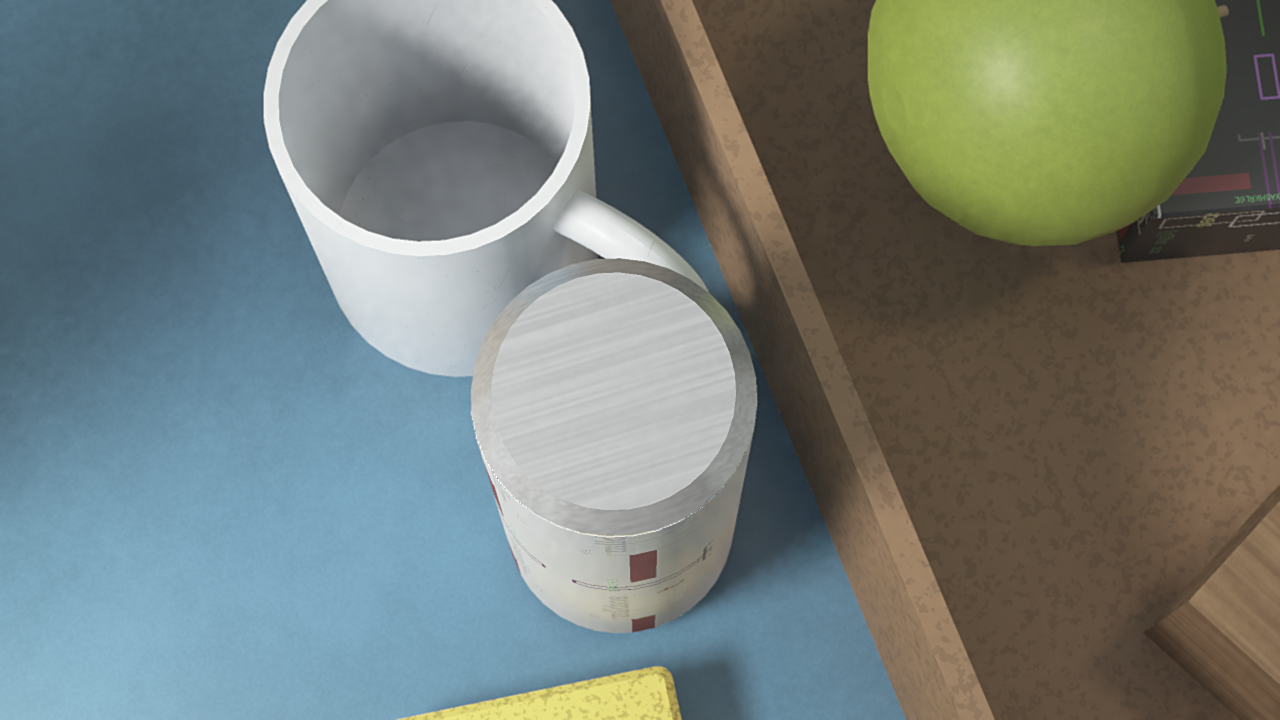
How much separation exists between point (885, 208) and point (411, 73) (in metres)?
0.120

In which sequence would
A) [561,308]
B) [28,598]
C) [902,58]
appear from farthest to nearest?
[28,598], [902,58], [561,308]

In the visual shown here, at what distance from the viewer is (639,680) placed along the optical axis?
543 mm

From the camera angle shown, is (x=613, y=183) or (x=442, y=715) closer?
(x=442, y=715)

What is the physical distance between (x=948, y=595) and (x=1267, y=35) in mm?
150

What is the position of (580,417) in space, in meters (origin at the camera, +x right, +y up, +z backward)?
(-0.011, -0.011, -0.445)

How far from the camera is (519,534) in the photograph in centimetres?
49.0

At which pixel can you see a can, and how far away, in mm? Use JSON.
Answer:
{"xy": [616, 439], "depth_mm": 444}

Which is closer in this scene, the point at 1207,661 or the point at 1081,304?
the point at 1207,661

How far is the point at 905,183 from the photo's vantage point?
59.4 centimetres

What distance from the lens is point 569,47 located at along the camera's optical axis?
500mm

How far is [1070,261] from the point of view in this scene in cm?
58.9

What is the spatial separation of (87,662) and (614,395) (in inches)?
7.32

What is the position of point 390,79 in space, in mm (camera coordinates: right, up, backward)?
(-58, 65, -560)

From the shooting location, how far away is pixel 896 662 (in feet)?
1.794

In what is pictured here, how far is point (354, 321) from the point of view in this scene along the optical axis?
0.577 metres

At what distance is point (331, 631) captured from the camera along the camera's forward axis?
0.570 meters

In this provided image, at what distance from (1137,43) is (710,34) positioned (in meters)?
0.138
